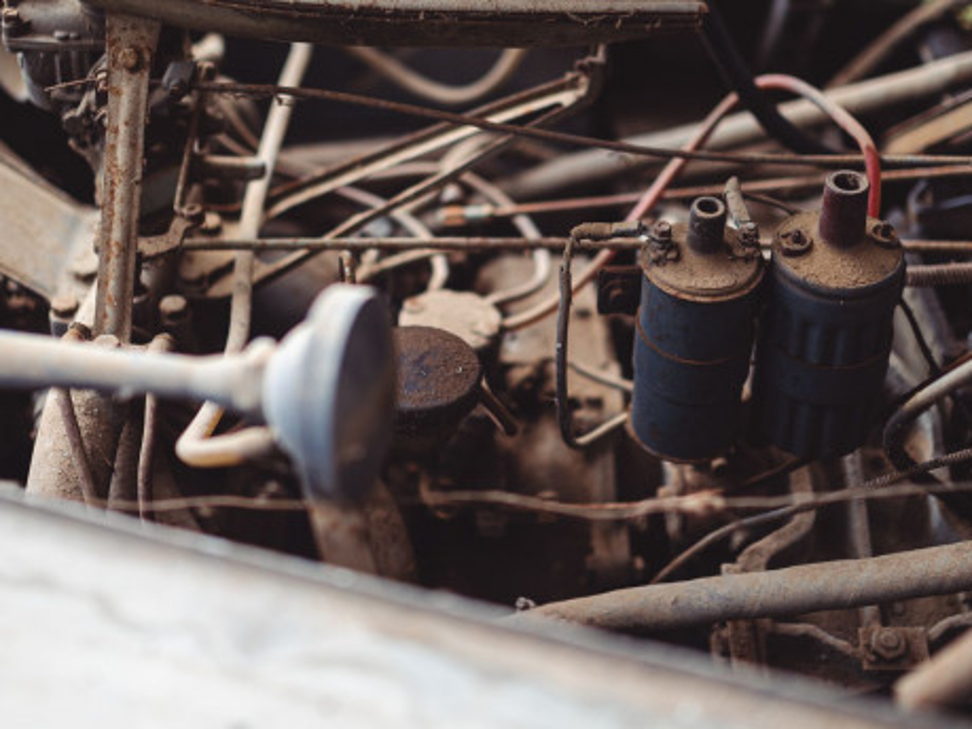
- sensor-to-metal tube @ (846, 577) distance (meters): 0.835
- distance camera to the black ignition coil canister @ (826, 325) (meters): 0.850
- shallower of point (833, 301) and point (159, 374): point (159, 374)
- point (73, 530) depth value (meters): 0.634
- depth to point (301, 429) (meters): 0.633
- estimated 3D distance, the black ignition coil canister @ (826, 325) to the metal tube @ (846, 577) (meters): 0.117
